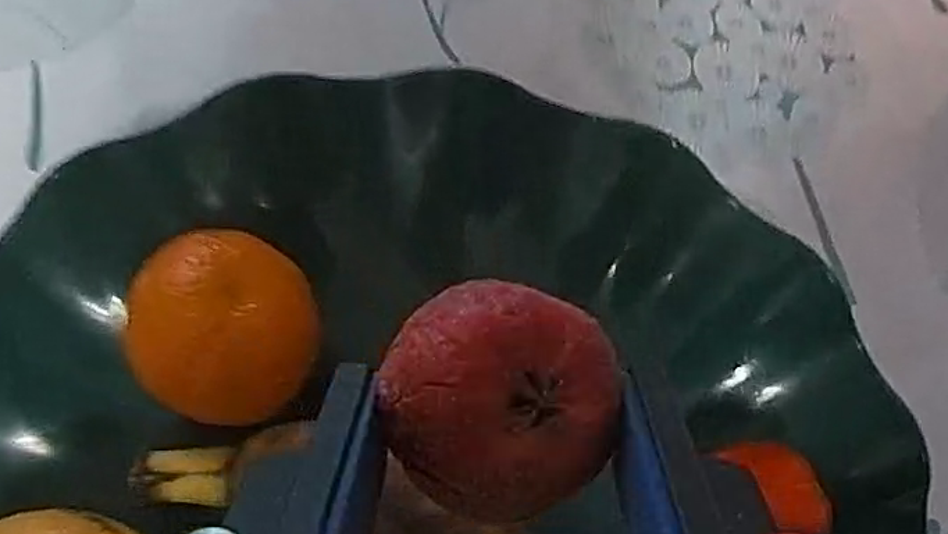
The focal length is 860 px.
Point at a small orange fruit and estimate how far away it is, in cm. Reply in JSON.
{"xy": [224, 323], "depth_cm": 15.7}
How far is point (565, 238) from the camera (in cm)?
19.4
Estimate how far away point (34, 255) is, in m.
0.168
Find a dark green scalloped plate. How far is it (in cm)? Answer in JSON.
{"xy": [409, 184], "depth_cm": 19.1}
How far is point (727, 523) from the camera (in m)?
0.083
